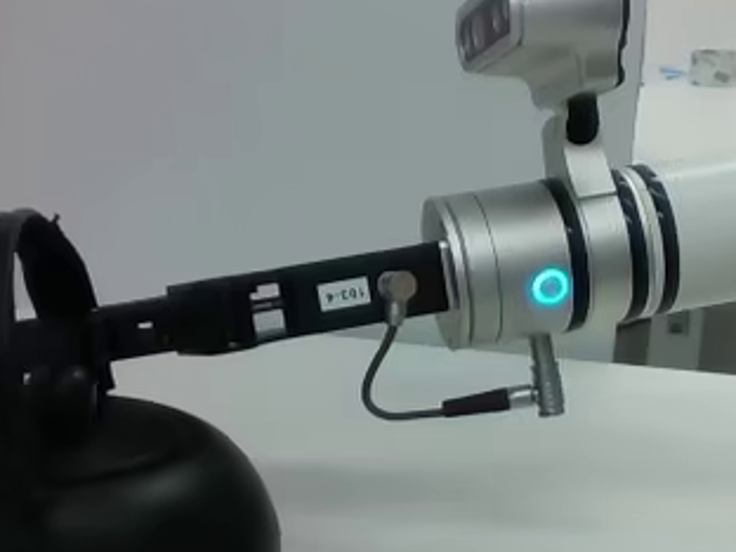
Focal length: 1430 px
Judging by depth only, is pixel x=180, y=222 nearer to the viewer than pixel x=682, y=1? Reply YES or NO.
YES
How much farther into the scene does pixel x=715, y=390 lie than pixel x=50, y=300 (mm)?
317 millimeters
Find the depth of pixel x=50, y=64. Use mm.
850 millimeters
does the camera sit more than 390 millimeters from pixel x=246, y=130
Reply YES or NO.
YES
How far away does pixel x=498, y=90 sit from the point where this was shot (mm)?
812 millimeters
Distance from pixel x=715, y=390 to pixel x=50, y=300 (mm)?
434 millimeters
